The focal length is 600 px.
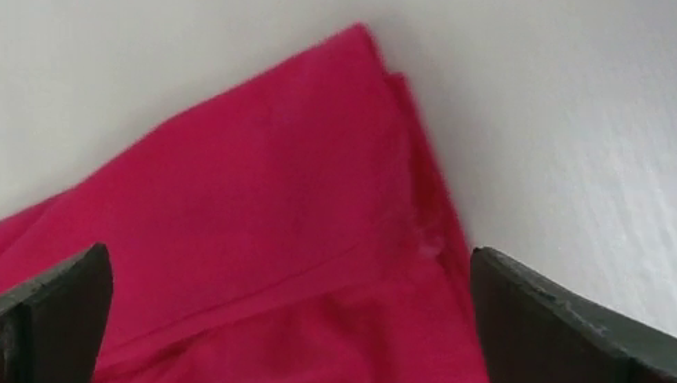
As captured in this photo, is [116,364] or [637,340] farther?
[116,364]

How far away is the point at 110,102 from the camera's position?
27.4 centimetres

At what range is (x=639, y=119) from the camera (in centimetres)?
22.2

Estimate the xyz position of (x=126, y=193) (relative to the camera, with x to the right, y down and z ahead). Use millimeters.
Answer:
(-99, 1, 273)

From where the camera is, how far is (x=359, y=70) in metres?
0.244

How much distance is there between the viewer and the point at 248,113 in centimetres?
25.7

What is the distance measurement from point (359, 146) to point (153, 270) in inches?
4.39

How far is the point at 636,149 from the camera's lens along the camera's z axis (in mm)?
223

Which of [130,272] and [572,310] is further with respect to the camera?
[130,272]

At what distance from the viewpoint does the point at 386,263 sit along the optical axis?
0.246 m

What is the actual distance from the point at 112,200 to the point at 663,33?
0.783 feet

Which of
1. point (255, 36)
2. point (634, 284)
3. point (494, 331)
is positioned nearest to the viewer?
point (494, 331)

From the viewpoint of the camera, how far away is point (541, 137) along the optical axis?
0.230m

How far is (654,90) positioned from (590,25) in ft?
0.107

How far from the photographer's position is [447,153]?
0.239 meters

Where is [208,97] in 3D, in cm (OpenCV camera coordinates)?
(-5.8, -4.2, 26.1)

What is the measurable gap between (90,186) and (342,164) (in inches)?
4.87

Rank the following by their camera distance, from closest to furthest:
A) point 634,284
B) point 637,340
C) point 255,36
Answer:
point 637,340, point 634,284, point 255,36

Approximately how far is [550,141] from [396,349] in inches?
4.03

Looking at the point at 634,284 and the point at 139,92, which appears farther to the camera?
the point at 139,92

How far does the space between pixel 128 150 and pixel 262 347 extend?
0.358 ft

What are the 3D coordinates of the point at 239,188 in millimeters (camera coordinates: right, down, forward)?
(-44, -2, 260)

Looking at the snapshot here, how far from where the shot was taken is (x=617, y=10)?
0.222 metres
